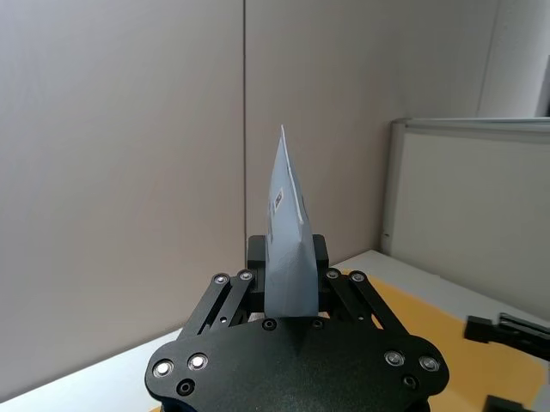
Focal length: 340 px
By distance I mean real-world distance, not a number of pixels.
Q: The spot at pixel <494, 150> is how far from the spot at pixel <35, 167>?
A: Roughly 33.8 in.
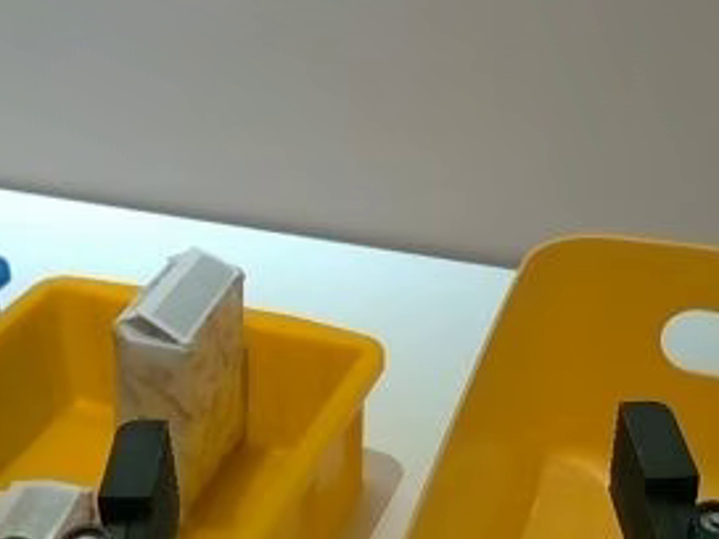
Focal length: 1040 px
Q: The spot at pixel <614, 162> is how far from the spot at pixel <540, 180>?
A: Roughly 1.8 in.
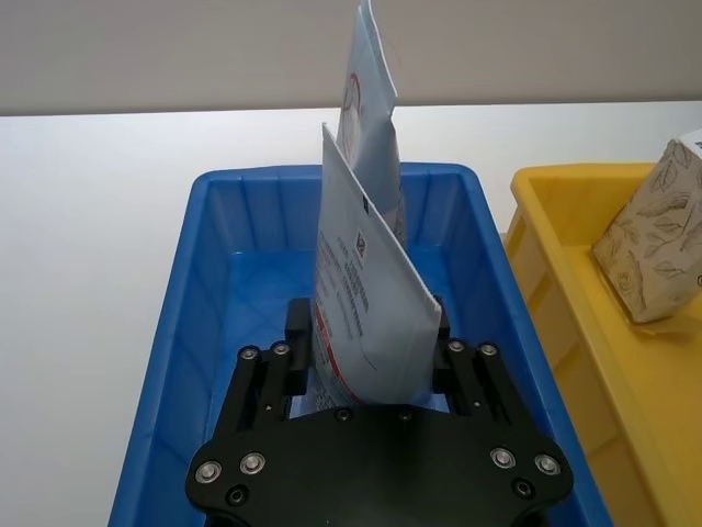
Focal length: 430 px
Q: The spot at pixel <246, 311> is how far from the spot at pixel <316, 105>?
A: Roughly 9.9 in.
